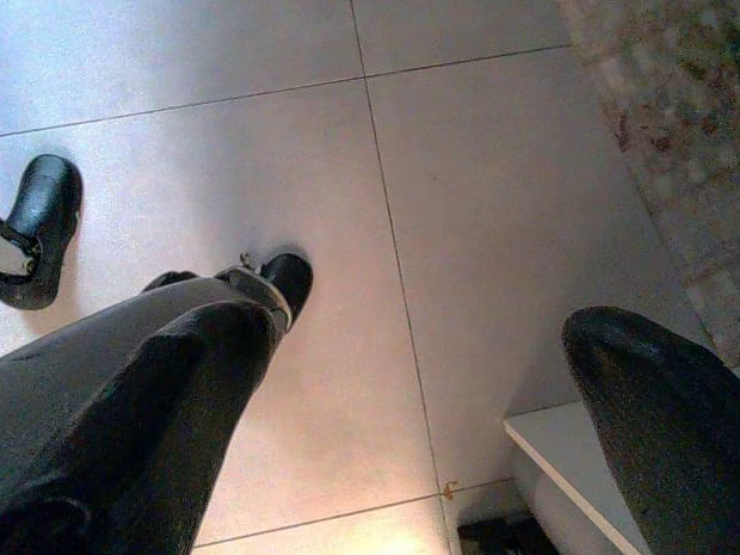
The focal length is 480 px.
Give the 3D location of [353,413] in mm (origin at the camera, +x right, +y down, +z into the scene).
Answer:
(-21, 182, 640)

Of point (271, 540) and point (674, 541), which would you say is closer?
point (674, 541)

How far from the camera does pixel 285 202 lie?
2.018ft

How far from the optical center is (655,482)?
74 millimetres

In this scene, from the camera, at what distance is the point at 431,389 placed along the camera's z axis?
627 millimetres

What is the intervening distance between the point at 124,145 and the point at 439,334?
1.546ft

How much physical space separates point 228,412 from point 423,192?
0.557 m

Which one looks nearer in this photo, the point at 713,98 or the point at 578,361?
the point at 578,361

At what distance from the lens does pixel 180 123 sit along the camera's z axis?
0.599 metres

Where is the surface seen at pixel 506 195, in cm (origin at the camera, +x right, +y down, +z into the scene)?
(18.1, -10.9, 62.8)

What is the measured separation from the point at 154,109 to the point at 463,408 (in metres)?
0.552

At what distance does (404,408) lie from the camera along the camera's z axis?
0.624m

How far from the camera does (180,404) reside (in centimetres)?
6.7

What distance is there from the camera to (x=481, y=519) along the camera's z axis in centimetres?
64.6

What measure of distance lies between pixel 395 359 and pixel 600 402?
558 mm

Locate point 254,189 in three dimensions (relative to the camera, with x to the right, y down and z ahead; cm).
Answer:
(-14.7, -11.3, 61.1)

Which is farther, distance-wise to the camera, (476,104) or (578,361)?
(476,104)

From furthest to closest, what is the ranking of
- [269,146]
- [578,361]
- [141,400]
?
[269,146] → [578,361] → [141,400]

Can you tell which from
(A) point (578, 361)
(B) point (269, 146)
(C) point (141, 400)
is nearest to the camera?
(C) point (141, 400)

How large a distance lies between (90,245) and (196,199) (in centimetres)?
14.6

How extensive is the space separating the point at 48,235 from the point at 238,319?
0.603 metres

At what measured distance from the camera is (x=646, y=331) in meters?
0.080

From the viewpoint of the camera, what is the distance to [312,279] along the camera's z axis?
2.040 ft
